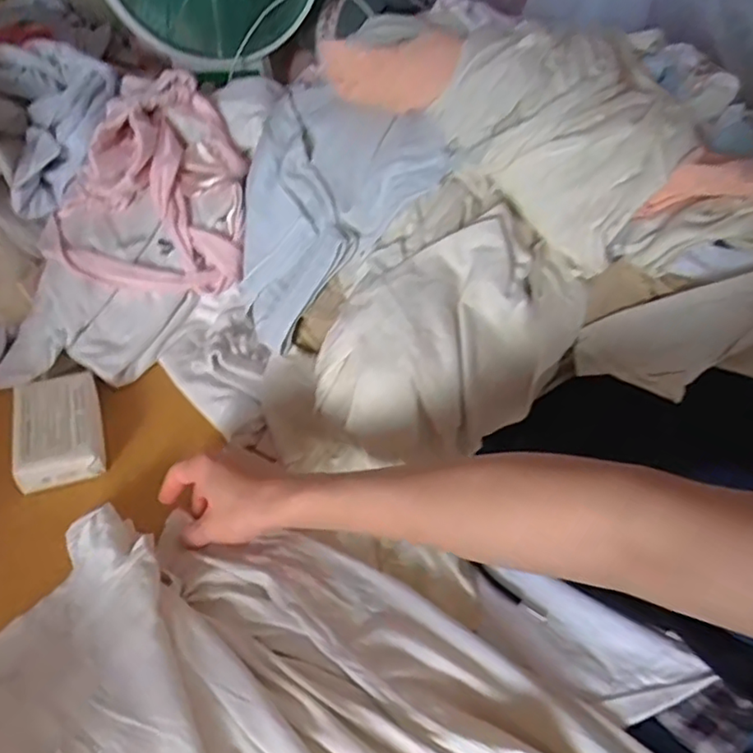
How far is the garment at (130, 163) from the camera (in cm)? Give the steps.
Edge pixels: (166, 70), (166, 292)
Actual size: about 22.7 cm
Size in the image = 292 - 70 = 222 px
Focal length: about 620 px
Distance from the camera = focal length * actual size / size in the image = 620 * 22.7 / 222 = 63.4 cm
